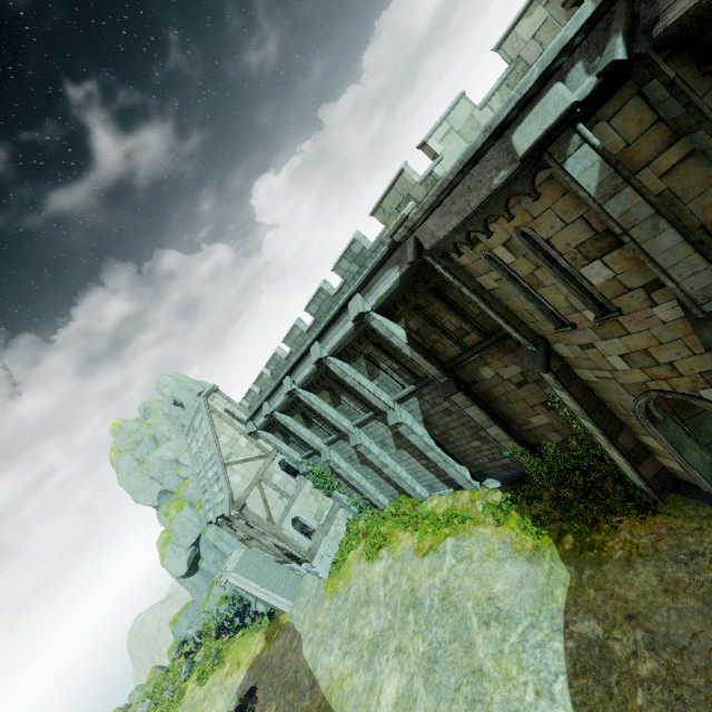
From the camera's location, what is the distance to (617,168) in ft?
16.8

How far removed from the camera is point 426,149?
1284 centimetres

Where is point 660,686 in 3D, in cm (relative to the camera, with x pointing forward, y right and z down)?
(759, 648, 705)

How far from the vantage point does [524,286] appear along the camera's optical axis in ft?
25.8

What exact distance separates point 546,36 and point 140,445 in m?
41.5

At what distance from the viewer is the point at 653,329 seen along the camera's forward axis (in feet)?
22.2

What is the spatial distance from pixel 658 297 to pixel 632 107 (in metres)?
3.18

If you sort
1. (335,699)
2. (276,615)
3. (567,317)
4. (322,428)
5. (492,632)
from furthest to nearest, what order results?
(276,615) → (322,428) → (335,699) → (492,632) → (567,317)

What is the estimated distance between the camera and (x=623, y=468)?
1038cm

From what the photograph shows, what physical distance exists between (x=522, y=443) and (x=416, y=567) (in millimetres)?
7427

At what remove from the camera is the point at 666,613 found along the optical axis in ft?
27.2

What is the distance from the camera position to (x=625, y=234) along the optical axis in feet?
18.3

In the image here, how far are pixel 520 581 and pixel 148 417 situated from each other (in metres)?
47.5

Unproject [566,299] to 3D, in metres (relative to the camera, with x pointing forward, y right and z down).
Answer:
(7.31, 4.33, -1.15)

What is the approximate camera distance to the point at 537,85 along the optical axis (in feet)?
16.1

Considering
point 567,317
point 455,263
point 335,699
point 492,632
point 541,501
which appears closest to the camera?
point 567,317

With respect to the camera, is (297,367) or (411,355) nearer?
(411,355)

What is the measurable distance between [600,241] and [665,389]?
379cm

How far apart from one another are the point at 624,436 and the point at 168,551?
36837mm

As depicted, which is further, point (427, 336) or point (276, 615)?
point (276, 615)

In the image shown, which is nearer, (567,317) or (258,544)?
(567,317)

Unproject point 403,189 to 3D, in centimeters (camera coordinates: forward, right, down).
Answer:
(1338, 178, -625)

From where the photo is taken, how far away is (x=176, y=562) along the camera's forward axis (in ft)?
106
